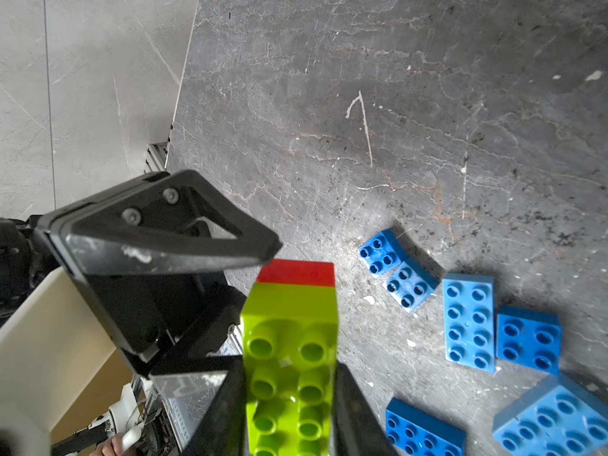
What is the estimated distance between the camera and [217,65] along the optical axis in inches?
15.35

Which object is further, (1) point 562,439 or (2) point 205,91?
(2) point 205,91

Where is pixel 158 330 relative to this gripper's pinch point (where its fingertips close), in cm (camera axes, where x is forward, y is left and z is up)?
(4.3, 7.8, -0.2)

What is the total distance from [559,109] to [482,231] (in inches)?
3.33

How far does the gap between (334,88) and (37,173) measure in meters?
0.647

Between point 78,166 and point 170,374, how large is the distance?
63.7 cm

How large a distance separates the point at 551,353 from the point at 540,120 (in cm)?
14.3

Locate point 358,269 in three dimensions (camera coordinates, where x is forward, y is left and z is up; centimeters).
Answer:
(27.7, -5.8, -4.2)

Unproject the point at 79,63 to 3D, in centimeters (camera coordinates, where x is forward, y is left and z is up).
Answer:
(43.6, 39.6, 27.1)

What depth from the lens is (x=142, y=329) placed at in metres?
0.131

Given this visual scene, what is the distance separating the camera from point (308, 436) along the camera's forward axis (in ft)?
0.286

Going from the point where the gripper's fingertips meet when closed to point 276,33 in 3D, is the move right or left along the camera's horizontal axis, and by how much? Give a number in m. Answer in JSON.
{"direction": "left", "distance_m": 0.030}

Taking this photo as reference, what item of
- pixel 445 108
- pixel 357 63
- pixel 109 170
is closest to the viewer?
pixel 445 108

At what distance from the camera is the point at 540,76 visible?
6.85 inches

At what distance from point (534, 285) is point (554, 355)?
0.140 feet

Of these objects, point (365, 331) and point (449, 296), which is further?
point (365, 331)

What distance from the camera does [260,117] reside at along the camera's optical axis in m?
0.344

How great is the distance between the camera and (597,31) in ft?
0.516

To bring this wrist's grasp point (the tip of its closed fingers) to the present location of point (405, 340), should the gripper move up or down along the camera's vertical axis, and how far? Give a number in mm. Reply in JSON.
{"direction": "down", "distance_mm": 52}

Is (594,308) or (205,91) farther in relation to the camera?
(205,91)

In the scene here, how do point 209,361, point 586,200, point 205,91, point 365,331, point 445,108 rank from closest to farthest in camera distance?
point 209,361, point 586,200, point 445,108, point 365,331, point 205,91

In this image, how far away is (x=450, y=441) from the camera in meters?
0.223

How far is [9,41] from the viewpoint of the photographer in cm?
37.6

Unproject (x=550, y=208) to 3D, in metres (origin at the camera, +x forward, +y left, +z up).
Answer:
(0.179, -0.166, 0.012)

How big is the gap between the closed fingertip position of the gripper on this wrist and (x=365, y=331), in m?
0.205

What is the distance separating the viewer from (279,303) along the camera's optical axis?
0.291ft

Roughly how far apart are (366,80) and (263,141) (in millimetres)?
153
